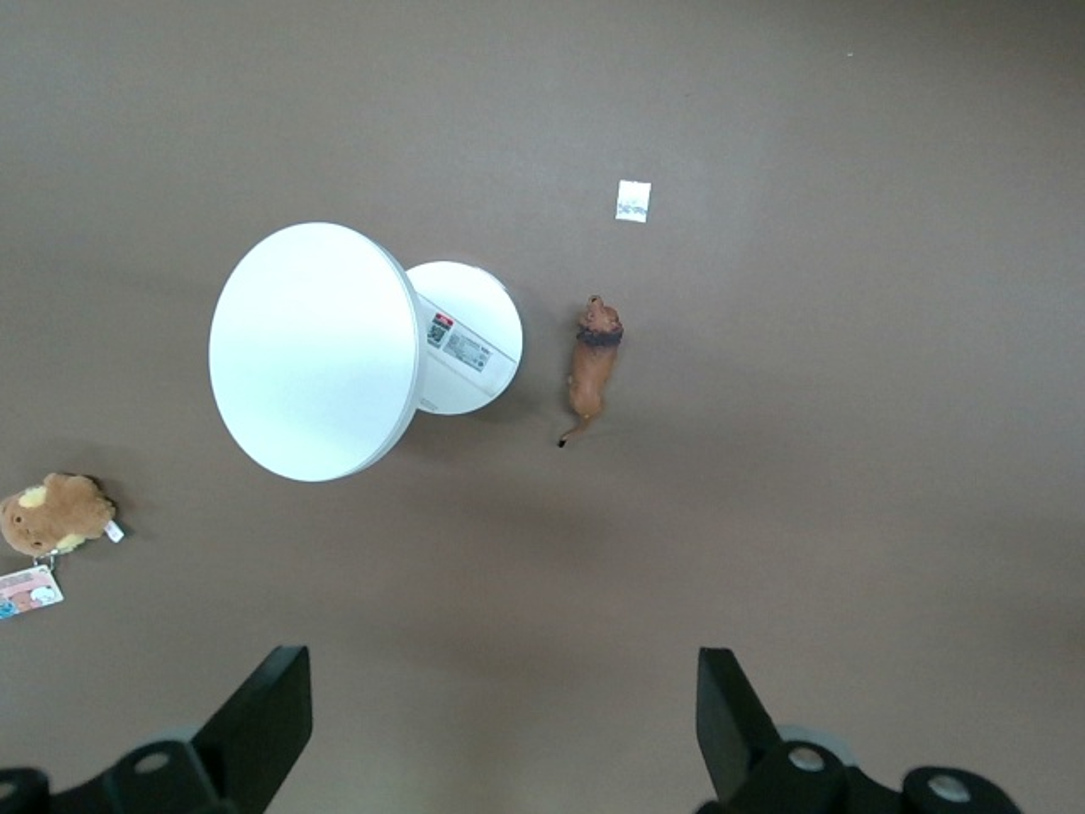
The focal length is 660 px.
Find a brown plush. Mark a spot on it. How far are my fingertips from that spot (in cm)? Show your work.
Where the fingertips would meet: pixel (506, 662), depth ≈ 16.4 cm
Brown plush: pixel (51, 518), depth ≈ 53.4 cm
Ahead = object depth − fingertip depth = 53.4 − 16.4 = 37.0 cm
Right of the fingertips ≈ -39.7 cm
Down from the fingertips ≈ 2.3 cm
Straight-line distance = √(ahead² + right² + down²) = √(37.0² + (-39.7)² + 2.3²) = 54.3 cm
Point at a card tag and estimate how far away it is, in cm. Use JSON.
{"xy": [31, 589], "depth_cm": 57.9}
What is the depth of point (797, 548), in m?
0.573
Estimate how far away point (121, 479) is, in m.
0.560
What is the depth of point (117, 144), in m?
0.503
